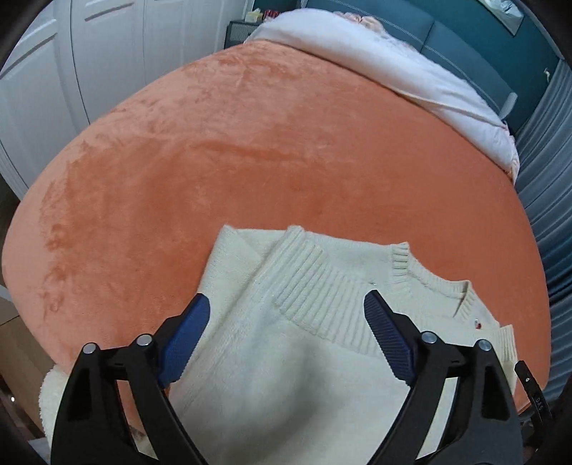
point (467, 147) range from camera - 68 centimeters
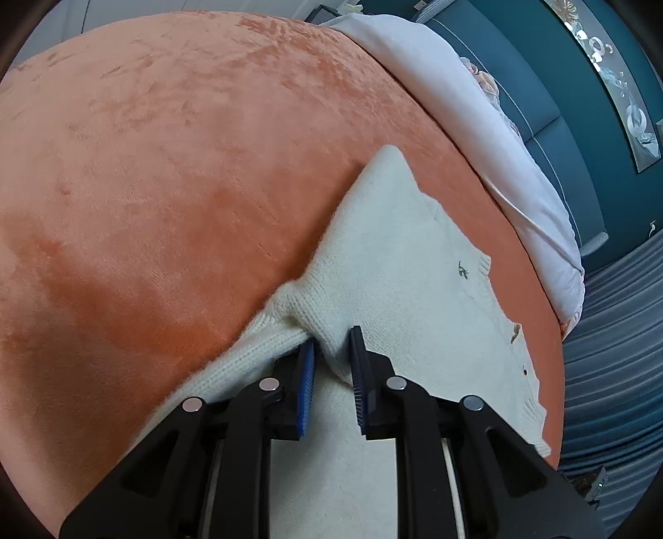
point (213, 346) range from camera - 9 centimeters
